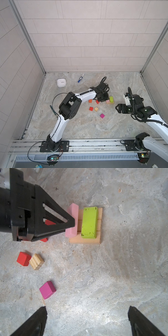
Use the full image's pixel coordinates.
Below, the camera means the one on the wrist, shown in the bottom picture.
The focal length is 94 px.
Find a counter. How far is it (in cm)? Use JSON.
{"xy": [146, 269], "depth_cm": 18.5}
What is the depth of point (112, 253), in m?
0.207
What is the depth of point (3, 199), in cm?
11.8
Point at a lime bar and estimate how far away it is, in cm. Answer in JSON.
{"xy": [89, 222], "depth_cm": 19.8}
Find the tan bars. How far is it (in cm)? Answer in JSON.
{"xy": [85, 239], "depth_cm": 21.4}
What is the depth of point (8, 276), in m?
0.296
